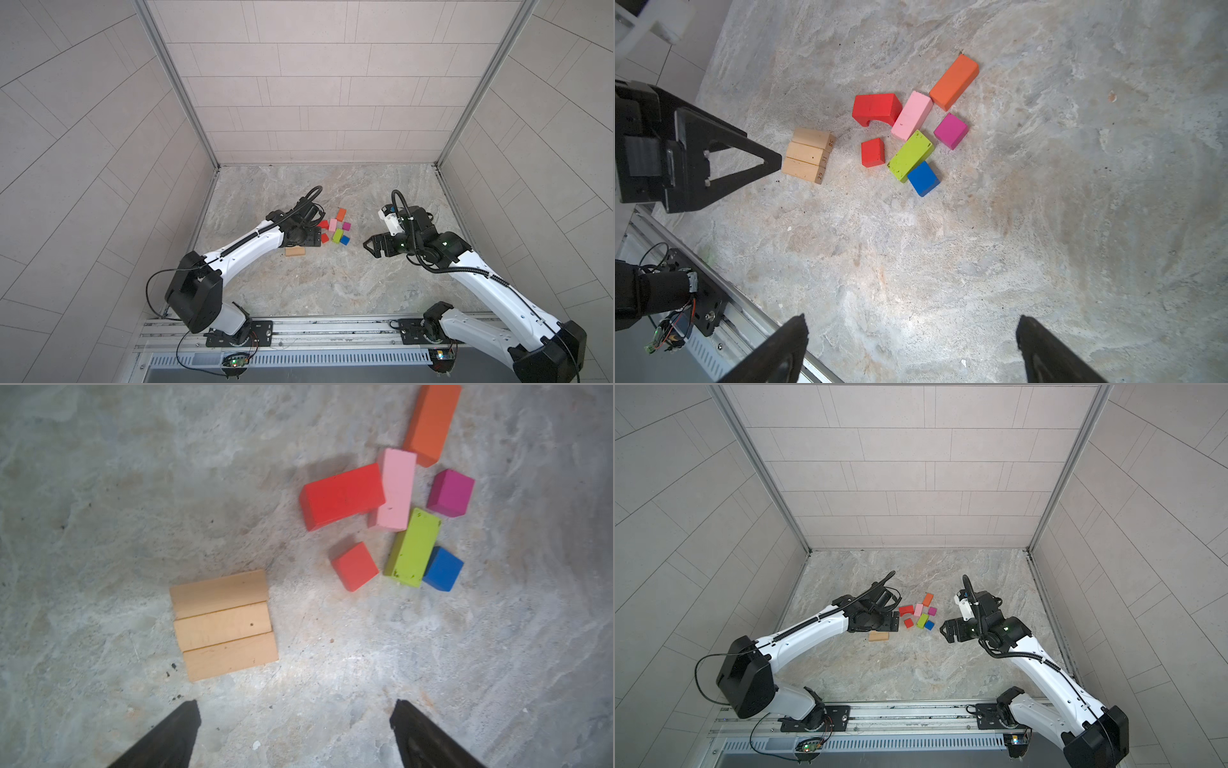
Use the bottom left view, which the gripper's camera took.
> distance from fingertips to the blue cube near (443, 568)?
around 0.181 meters
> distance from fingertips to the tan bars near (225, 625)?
around 0.102 meters
